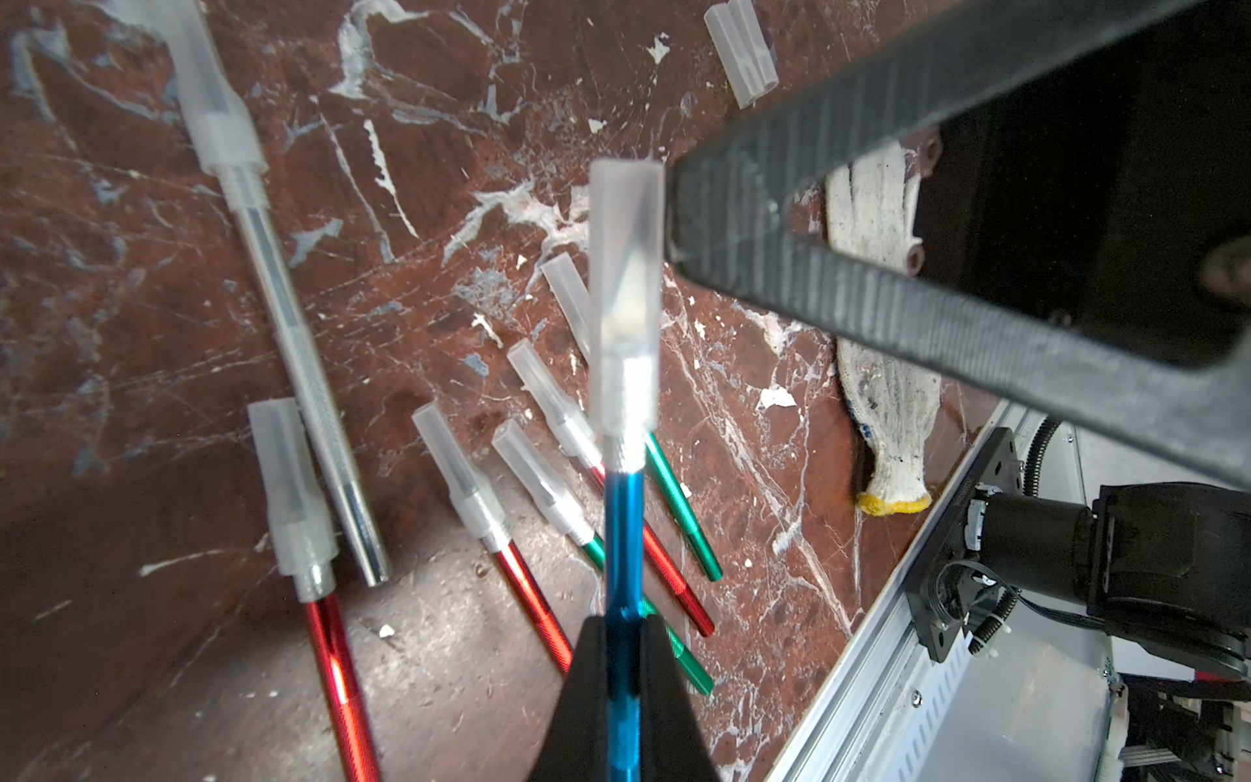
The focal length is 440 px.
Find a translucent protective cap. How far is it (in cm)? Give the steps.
Location: (471, 492)
Edge pixels: (426, 404), (499, 550)
Apparent size = √((499 - 426)² + (550 - 404)²) = 163 px
True size ≈ 4.7 cm
Depth = focal length · true size / apparent size = 440 · 4.7 / 163 = 12.7 cm
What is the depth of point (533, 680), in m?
0.151
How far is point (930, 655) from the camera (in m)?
0.307
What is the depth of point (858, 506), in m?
0.265
